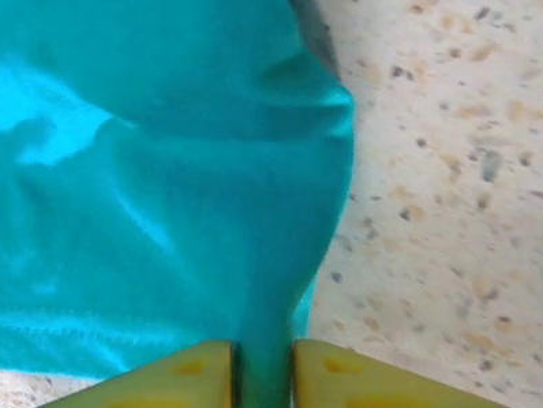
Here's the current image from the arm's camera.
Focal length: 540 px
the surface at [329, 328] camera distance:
11.3 cm
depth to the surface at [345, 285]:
10.8 cm
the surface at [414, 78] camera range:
8.9 cm
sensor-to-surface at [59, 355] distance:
14.7 cm
